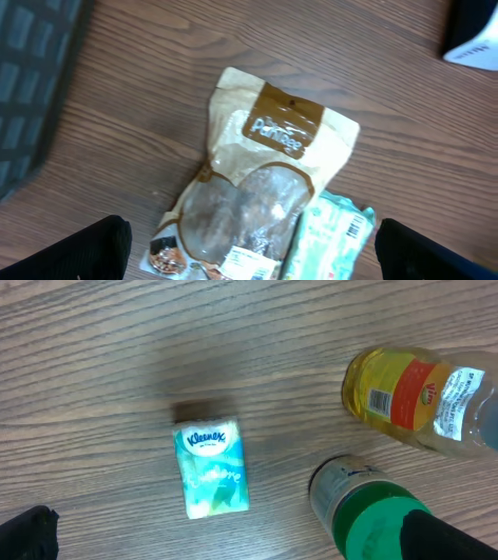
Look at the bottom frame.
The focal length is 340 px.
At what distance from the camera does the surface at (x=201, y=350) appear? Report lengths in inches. 10.7 in or so.
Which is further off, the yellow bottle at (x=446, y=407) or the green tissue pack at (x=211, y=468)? Farther: the green tissue pack
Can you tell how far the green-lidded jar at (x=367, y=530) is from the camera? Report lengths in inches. I'd estimate 9.1 in.
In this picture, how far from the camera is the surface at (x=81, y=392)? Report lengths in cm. 26.7 cm, roughly.
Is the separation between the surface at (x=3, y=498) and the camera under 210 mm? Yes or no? no
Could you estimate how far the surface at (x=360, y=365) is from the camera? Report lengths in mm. It's 275 mm away.
